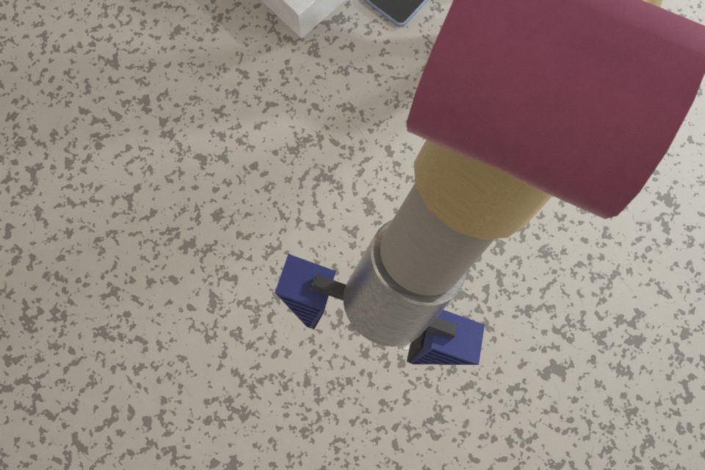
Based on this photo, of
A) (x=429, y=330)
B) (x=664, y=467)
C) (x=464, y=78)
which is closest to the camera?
(x=464, y=78)

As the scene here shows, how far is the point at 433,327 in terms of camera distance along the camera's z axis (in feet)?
1.44

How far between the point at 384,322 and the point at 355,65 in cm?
60.4

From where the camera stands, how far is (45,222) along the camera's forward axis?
0.89 metres

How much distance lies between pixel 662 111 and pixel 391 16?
0.76 m

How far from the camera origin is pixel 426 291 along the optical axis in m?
0.37

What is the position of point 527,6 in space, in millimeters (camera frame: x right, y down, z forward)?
(58, -76, 238)

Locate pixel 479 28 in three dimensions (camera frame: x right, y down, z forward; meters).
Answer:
(0.043, -0.069, 0.238)

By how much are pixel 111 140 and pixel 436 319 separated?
616 millimetres

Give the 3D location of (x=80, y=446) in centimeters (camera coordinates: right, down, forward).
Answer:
(-31.4, 24.3, 82.3)

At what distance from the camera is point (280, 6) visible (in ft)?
3.01

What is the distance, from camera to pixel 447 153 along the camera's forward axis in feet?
0.96

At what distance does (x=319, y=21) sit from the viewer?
3.116 feet

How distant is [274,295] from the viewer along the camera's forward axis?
2.840 ft

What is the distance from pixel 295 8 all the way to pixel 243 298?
36.7 centimetres

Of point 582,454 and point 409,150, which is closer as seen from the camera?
point 582,454

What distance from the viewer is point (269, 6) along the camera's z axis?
953mm

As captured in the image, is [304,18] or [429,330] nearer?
[429,330]

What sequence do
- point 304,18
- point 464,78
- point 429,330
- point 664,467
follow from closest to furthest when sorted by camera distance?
point 464,78
point 429,330
point 664,467
point 304,18

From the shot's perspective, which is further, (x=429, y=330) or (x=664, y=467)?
(x=664, y=467)

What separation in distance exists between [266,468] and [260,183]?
1.125 ft

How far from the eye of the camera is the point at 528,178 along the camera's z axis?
267 millimetres

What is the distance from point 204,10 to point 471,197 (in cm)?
76.4
